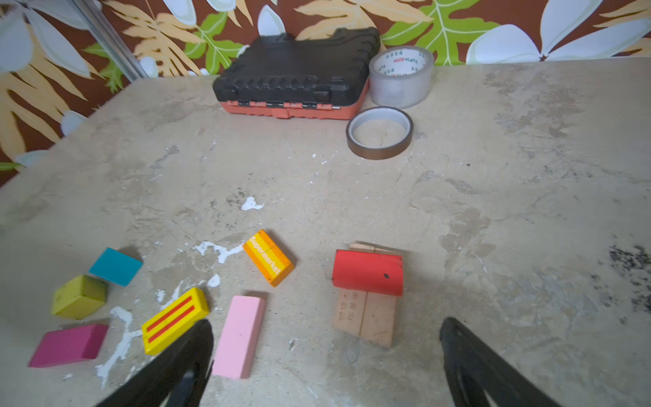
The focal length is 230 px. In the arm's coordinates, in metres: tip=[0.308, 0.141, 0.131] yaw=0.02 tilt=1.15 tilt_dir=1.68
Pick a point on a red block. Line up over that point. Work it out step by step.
Red block: pixel (368, 272)
Where the gripper would land: (351, 364)
Offset right in the picture ≈ 0.023 m
Offset up in the picture ≈ 0.059 m
Picture right, in the arm's axes = (cos(yaw), sin(yaw)) = (cos(0.02), sin(0.02)) = (1.000, 0.020)
Picture up, in the arm's axes = (-sin(yaw), cos(yaw)) = (-0.020, 1.000)
Move = offset right × picture right + offset up × picture up = 0.023 × (1.000, 0.020) + 0.059 × (-0.020, 1.000) = (0.022, 0.059) m
Goal = tip + move = (0.308, 0.141) + (0.022, 0.059) = (0.330, 0.200) m
Distance to move = √(0.022² + 0.059²) = 0.063 m
Already lined up (within 0.02 m)? 0.063 ≥ 0.02, so no
